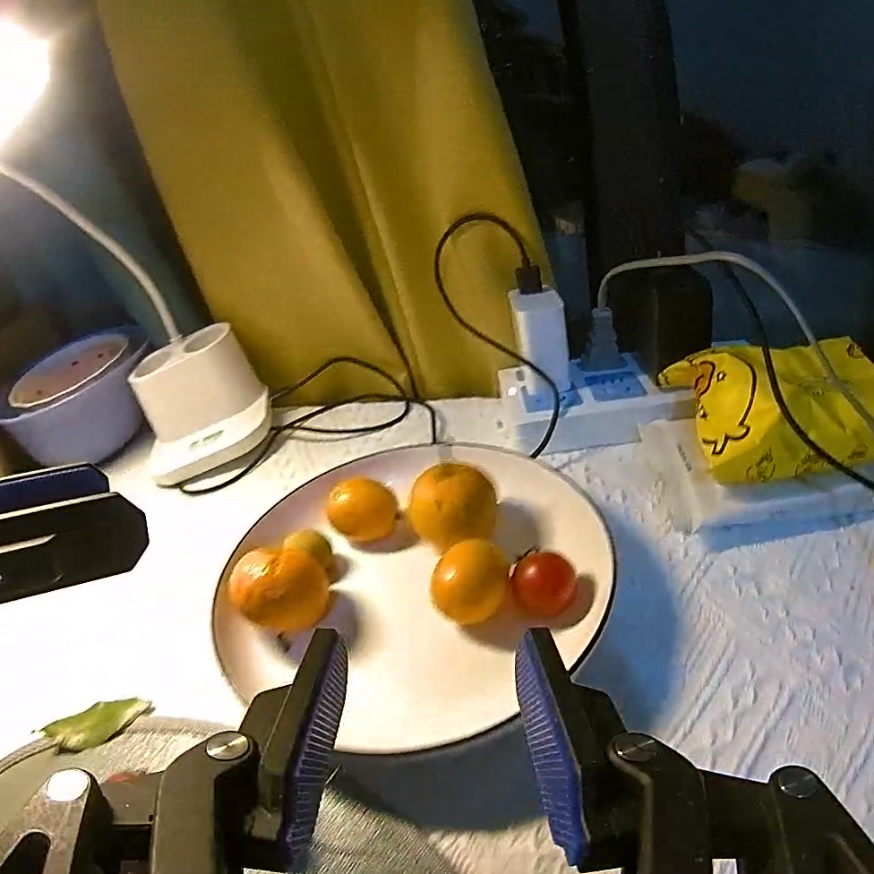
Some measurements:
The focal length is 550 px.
in terms of distance from the camera, is the power strip farther or closer than the tomato at (544, 582)? -> Farther.
Going by the photo, to move the yellow duck bag at (765, 445) to where the tomato at (544, 582) is, would you go right or left? -> Left.
Measured against the tomato at (544, 582), does the green leaf sit left or right in the frame? -> Left.
Is the tomato at (544, 582) too wide to grasp if the fingers open to 1.9 inches? -> No.
